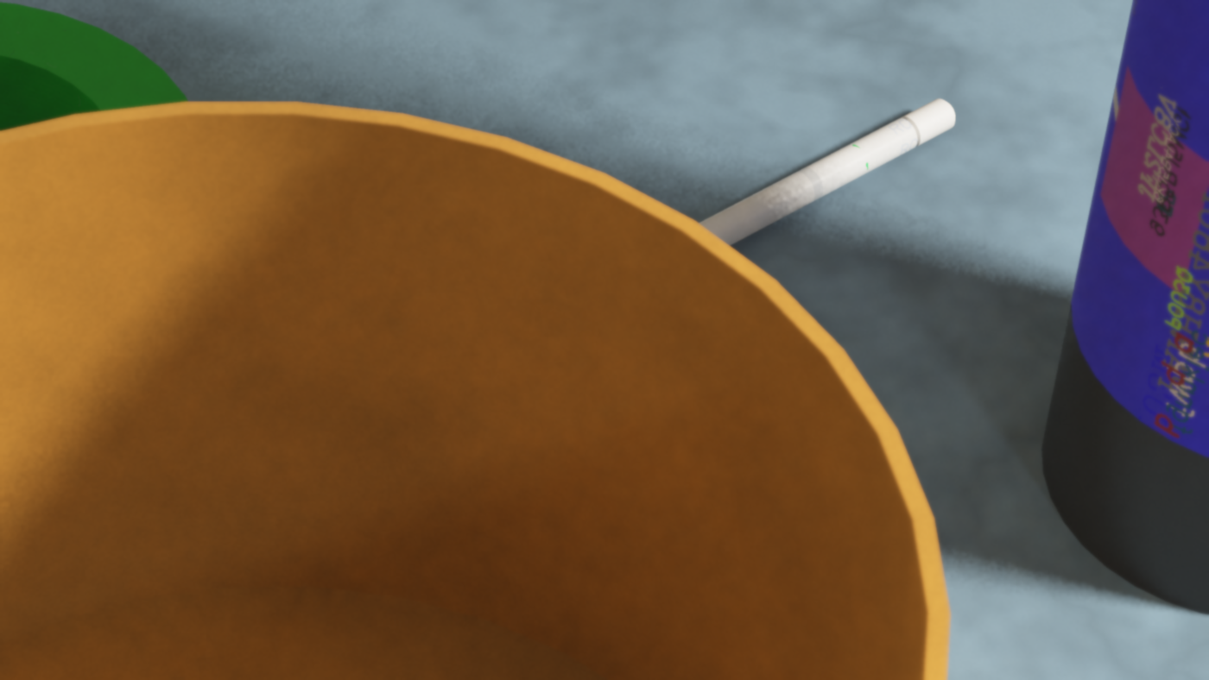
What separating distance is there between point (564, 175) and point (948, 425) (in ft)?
0.496

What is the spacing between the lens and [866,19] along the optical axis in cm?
67.5

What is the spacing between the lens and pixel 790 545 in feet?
1.513

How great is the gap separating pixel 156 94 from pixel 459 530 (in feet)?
0.372

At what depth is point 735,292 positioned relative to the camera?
44.6 centimetres

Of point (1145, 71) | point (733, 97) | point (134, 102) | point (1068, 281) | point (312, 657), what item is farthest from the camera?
point (733, 97)

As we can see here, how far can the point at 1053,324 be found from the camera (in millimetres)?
605

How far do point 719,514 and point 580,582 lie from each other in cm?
4.8

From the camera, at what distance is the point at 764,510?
0.464 metres

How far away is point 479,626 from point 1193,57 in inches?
6.49

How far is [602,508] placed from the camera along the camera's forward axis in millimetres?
501

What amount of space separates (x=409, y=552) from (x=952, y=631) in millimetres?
102

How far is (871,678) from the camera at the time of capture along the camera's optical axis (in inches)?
17.20

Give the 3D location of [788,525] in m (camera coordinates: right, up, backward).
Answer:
(0.029, -0.029, -0.459)

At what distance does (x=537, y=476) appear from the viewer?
0.506m

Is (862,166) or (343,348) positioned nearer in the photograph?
(343,348)

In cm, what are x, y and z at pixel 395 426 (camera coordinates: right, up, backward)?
(-3.6, -1.5, -51.0)

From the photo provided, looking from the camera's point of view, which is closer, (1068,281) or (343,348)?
(343,348)

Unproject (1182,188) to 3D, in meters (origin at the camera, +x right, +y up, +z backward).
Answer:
(0.097, 0.025, -0.493)

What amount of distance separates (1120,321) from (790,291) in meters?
0.101

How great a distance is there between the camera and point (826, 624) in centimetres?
45.5

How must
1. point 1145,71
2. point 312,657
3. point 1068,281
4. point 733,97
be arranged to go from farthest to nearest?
point 733,97, point 1068,281, point 312,657, point 1145,71

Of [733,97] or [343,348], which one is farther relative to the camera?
[733,97]
